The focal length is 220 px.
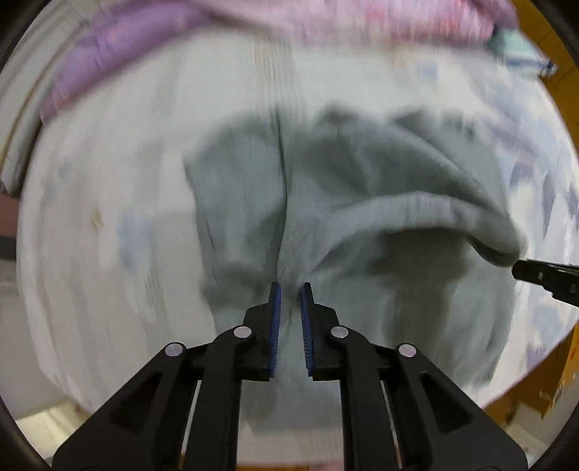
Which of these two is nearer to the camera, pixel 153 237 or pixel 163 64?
pixel 153 237

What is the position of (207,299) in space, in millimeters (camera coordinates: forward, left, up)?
(244, 98, -77)

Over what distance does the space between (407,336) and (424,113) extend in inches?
12.27

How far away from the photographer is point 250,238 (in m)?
0.239

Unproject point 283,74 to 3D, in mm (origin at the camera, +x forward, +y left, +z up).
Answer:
(287, 10, 255)

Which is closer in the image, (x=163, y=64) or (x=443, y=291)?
(x=443, y=291)

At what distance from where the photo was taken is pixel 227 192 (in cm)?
25.0

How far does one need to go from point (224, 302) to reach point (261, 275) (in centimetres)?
5.7

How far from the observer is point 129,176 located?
11.00 inches

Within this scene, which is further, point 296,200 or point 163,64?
point 163,64

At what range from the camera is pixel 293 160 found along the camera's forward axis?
24.3 cm

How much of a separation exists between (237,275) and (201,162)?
0.502ft

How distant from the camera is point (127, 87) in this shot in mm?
315

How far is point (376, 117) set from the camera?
0.870 ft

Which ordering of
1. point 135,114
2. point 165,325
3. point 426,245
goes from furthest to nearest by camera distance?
point 135,114
point 165,325
point 426,245

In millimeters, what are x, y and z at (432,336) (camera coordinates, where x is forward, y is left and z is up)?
(211, -175, -125)

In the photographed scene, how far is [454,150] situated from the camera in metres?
0.234

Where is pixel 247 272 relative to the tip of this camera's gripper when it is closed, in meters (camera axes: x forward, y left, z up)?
(0.101, 0.045, -0.005)

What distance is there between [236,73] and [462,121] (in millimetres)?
384

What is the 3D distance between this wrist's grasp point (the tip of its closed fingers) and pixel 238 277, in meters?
0.118

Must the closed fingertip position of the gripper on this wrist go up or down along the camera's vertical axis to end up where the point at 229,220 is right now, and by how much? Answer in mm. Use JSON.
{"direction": "up", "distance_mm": 51}

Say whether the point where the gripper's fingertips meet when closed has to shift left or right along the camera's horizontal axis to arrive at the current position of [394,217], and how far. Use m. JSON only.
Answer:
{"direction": "right", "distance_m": 0.078}

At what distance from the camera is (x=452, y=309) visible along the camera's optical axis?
8.37 inches

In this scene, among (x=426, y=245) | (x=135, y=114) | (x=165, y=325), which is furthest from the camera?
(x=135, y=114)

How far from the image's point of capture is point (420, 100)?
0.875ft

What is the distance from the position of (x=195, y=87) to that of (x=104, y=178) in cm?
22.9

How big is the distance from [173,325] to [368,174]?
0.299 m
